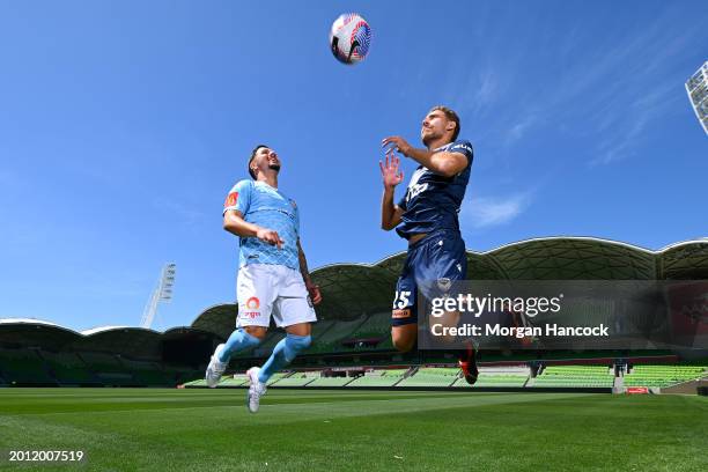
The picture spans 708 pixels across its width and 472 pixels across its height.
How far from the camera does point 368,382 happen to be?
6375 cm

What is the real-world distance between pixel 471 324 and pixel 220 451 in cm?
416

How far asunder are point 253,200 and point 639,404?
23268mm

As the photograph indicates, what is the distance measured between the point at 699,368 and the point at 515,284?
64.3ft

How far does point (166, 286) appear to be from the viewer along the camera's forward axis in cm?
6888

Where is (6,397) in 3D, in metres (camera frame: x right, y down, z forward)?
(-18.86, 8.76, 27.73)

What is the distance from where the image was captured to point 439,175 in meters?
3.10

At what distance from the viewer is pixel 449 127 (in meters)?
3.38

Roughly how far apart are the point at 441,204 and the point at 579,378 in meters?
55.7

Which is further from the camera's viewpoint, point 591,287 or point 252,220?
point 591,287

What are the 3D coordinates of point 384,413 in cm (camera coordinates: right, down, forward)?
(84, 486, 1398)

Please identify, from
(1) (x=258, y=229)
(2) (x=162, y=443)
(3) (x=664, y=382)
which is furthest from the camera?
(3) (x=664, y=382)

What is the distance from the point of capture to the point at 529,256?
56531mm

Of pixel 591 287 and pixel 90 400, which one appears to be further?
pixel 591 287

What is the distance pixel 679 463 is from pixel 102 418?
1128 centimetres

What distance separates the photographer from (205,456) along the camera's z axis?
576cm

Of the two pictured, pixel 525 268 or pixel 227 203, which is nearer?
pixel 227 203

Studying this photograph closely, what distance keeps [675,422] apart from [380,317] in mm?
61200

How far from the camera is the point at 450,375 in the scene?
188 feet

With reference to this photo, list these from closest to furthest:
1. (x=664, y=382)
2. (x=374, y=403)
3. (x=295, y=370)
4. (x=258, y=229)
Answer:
(x=258, y=229), (x=374, y=403), (x=664, y=382), (x=295, y=370)

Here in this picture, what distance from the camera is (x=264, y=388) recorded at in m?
3.98

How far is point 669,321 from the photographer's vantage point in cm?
5719

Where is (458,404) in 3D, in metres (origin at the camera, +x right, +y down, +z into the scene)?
(4.13, 6.64, 20.17)
